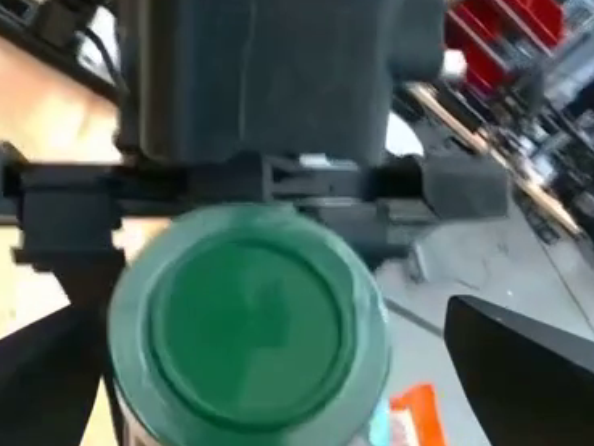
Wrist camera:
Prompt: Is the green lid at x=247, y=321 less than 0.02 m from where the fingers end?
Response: No.

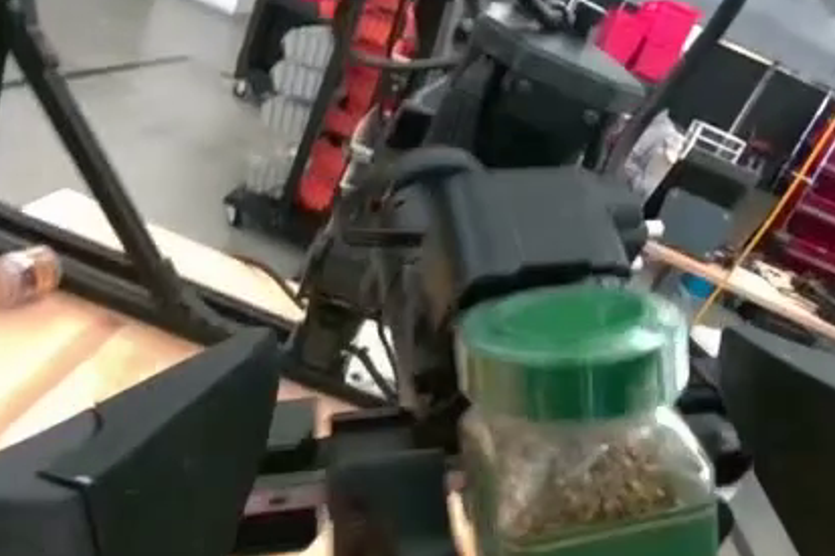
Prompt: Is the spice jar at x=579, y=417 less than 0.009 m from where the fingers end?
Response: No.

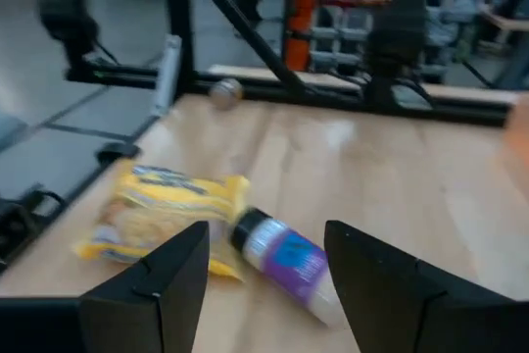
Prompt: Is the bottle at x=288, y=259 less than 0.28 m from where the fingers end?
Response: Yes.

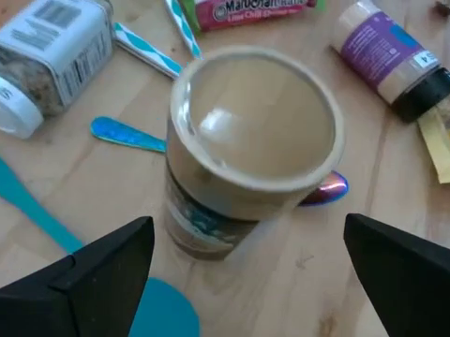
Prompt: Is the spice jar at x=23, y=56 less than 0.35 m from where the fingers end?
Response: Yes.

